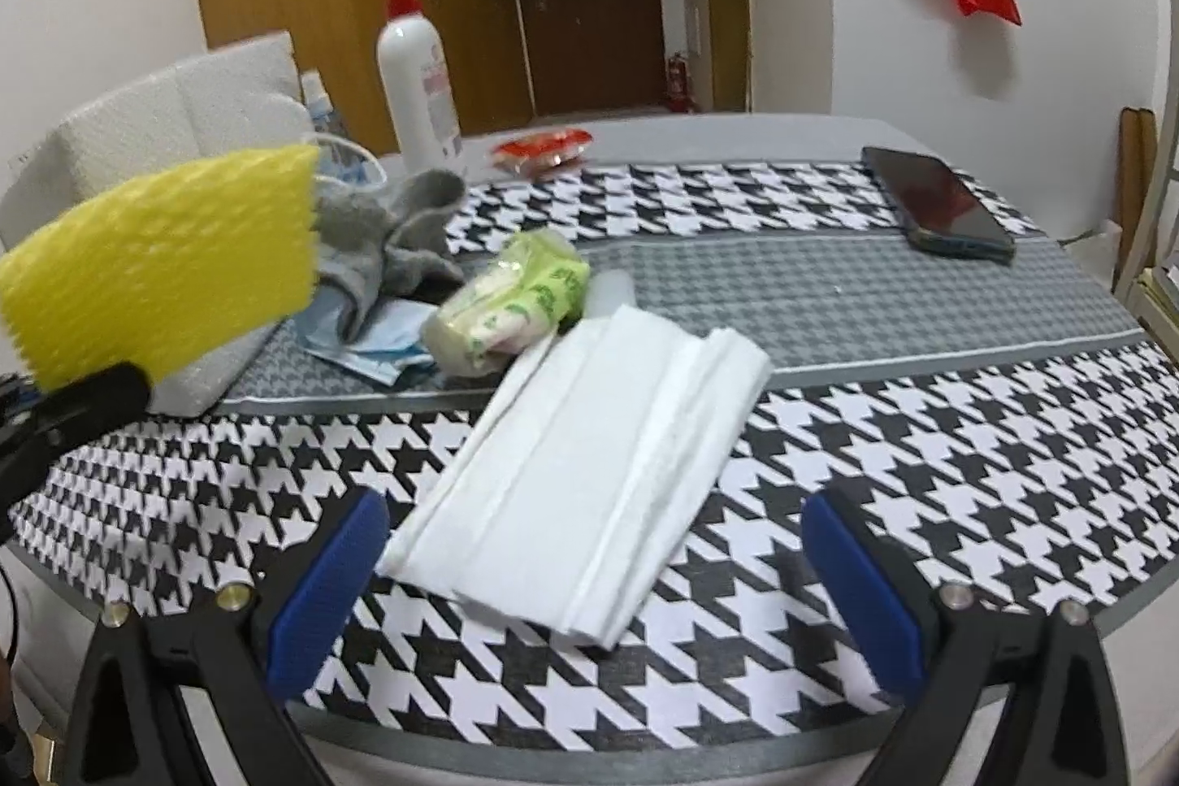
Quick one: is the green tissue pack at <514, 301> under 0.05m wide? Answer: yes
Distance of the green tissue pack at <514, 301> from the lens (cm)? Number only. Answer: 18.3
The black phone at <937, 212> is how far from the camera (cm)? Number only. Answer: 24.9
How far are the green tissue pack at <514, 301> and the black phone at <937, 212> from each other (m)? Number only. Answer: 0.262
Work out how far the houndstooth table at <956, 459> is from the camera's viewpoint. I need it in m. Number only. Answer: 0.135
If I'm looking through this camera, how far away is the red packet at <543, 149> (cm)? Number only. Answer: 36.1
